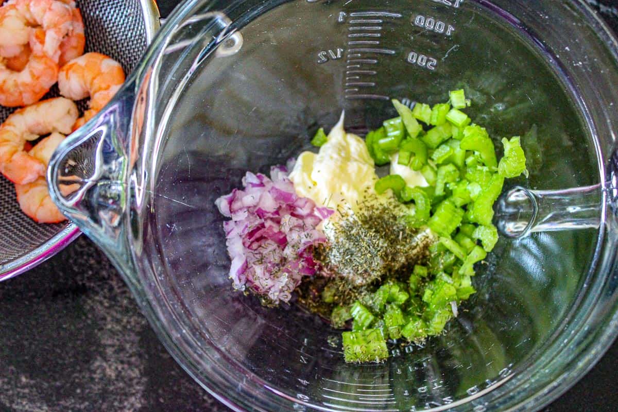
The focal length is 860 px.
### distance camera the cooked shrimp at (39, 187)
35.5 cm

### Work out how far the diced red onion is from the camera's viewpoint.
33.9 cm

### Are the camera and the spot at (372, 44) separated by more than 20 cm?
yes

